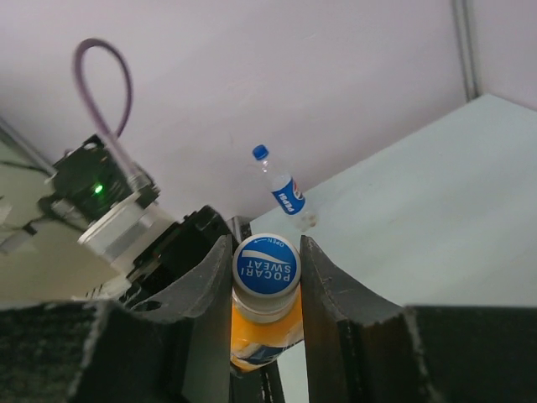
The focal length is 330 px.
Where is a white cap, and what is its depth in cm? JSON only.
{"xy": [274, 256], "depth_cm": 11.3}
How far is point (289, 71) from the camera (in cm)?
78.1
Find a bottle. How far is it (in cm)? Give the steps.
Location: (280, 182)
Edges: (272, 194), (293, 180)
Apparent size = √((293 − 272)² + (194 − 180)²) = 25 px
Real size ≈ 5.5 cm
Depth = focal length × real size ÷ apparent size = 330 × 5.5 ÷ 25 = 72.6 cm
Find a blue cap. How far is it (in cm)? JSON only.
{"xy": [260, 151], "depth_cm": 67.6}
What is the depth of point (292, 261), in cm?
11.4
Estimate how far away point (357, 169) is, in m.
0.869
